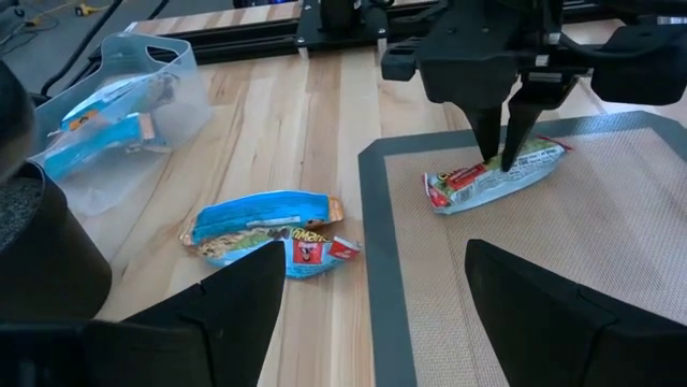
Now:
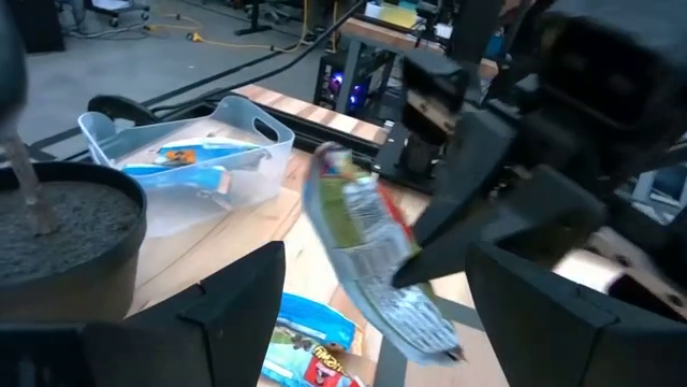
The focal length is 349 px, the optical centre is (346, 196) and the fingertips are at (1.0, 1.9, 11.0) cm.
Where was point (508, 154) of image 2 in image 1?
out of view
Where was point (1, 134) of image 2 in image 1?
out of view
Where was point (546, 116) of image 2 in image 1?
out of view
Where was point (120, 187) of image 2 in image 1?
[21, 174]
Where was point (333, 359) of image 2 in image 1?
[313, 234]
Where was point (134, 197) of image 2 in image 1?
[36, 175]
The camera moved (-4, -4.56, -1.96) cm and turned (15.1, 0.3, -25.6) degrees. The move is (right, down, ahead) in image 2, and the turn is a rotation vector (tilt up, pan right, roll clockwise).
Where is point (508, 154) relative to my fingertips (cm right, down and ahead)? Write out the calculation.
In image 1: out of view, so can't triangulate
Depth ≈ 15.5 cm
Right of the camera = (x - centre x) · depth / focal length = (508 - 346) · 15.5 / 349 = 7.2 cm
Down from the camera = (y - centre y) · depth / focal length = (154 - 196) · 15.5 / 349 = -1.9 cm
From the fingertips = (right, down, depth) - fingertips = (7.2, -1.9, 15.5) - (1.0, 1.9, 11.0) = (6.2, -3.8, 4.5) cm
Between the fingers? no
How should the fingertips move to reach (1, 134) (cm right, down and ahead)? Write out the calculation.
In image 1: out of view, so can't triangulate
Depth ≈ 18.7 cm
Right of the camera ≈ -18.7 cm
Down from the camera ≈ -3.4 cm
From the fingertips = (right, down, depth) - fingertips = (-18.7, -3.4, 18.7) - (1.0, 1.9, 11.0) = (-19.7, -5.3, 7.7) cm
Between the fingers? no
